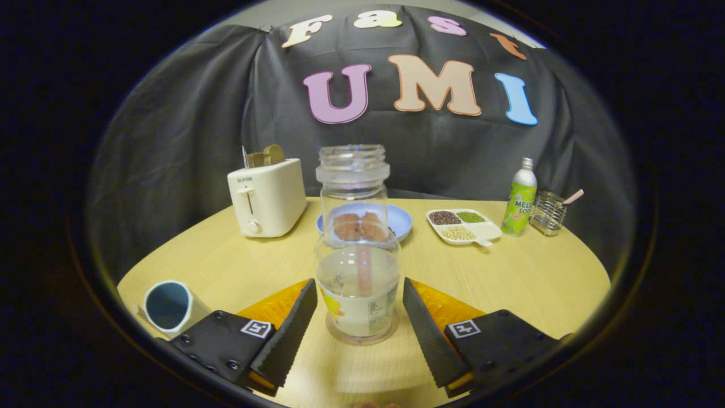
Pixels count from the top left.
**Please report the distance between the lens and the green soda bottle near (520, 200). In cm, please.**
27.9 cm

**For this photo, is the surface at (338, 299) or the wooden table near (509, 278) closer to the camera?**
the surface at (338, 299)

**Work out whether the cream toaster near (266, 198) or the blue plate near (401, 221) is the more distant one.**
the blue plate

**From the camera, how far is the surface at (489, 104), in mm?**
463 mm

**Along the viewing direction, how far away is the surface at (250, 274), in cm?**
24.4 cm

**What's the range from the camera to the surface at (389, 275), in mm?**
108 mm

